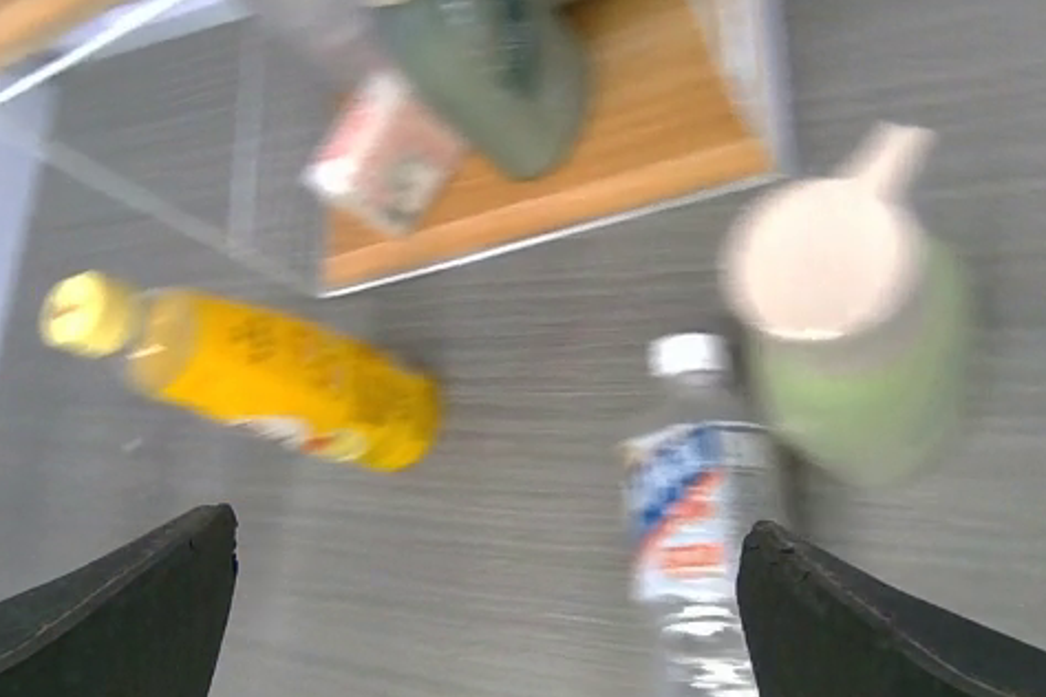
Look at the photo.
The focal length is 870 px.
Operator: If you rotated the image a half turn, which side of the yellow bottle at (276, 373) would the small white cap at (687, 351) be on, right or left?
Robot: left
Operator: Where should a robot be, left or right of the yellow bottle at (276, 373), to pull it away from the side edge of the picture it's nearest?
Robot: right
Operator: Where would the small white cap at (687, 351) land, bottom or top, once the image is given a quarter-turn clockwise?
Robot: bottom
